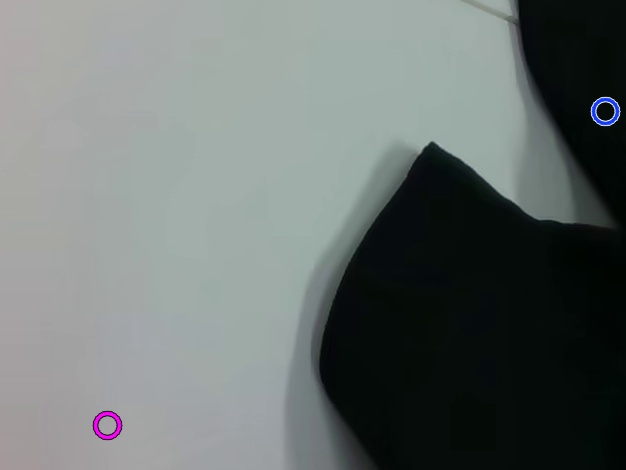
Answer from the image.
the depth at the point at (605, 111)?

357 millimetres.

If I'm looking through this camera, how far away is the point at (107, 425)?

192 millimetres.

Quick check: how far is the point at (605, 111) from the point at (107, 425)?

250 millimetres.

